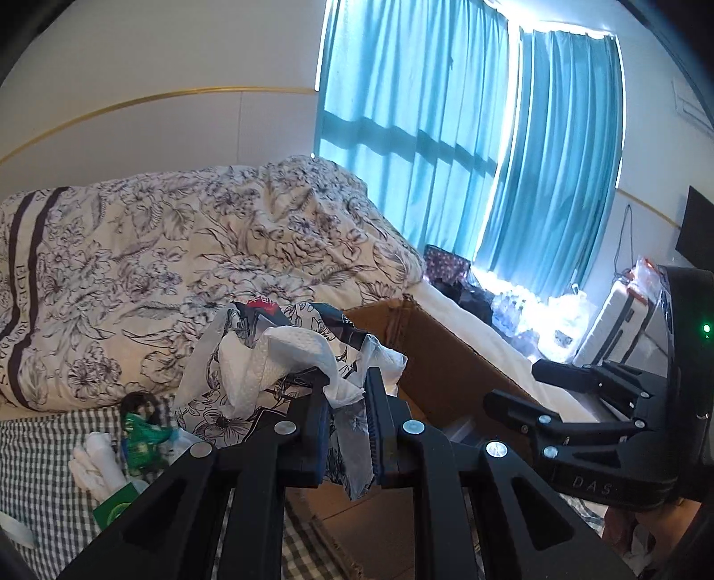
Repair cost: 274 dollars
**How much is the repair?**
The repair costs 274 dollars.

**Depth reading at the small green packet at pixel 143,441, in millimetres? Just the number.**
242

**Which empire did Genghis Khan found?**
The Mongol Empire

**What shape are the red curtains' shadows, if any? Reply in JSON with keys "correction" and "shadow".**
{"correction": "The curtains are teal, not red.", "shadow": "a dark band across the left curtain"}

**The box at pixel 437,357 closer than 820 mm to the lens? (Y/N)**
Y

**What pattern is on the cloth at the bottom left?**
Black and white checks

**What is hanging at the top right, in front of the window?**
Those are curtains.

